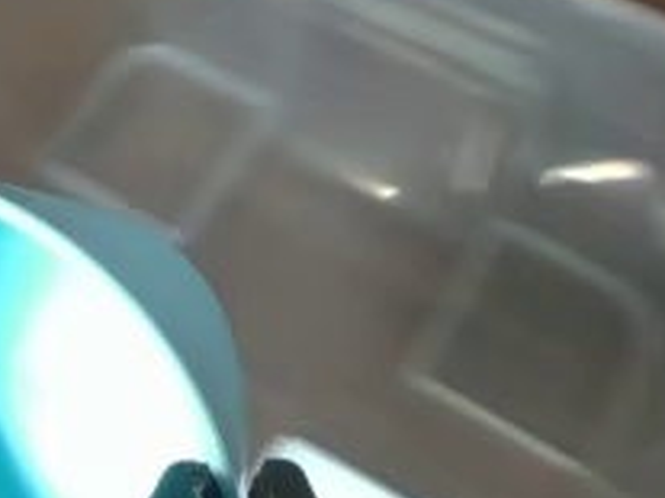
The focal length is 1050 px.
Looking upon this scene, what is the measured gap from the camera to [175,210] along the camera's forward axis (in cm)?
42.2

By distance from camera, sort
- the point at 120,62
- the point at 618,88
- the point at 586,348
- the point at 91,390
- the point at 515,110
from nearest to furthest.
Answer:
the point at 91,390 → the point at 618,88 → the point at 515,110 → the point at 586,348 → the point at 120,62

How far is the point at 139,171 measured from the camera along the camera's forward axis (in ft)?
1.404

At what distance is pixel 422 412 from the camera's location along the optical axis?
1.296ft

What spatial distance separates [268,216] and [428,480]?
119 mm

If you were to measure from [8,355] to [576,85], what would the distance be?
222 millimetres

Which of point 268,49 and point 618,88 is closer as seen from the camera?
point 618,88

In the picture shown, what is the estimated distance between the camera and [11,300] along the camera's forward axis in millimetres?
163

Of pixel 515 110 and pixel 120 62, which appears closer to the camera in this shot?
pixel 515 110

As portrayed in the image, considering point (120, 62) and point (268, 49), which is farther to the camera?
point (120, 62)

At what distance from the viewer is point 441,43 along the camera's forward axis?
0.341m

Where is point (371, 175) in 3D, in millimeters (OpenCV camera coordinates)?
(15, -31, 433)

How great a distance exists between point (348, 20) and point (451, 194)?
0.332 feet

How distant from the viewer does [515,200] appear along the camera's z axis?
0.430 meters

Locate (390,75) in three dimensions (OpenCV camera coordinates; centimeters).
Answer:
(2.0, -6.3, 37.5)

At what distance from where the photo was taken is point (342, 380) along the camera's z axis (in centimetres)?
39.8

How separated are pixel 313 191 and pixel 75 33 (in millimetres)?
115

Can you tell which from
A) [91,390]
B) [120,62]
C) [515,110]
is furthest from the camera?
[120,62]

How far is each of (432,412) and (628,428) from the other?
7.0 centimetres

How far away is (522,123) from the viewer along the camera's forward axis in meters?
0.361

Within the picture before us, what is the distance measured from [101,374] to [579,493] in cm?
26.4

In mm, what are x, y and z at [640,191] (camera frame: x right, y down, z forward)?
(101, -20, 358)

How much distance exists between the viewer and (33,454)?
0.540 ft
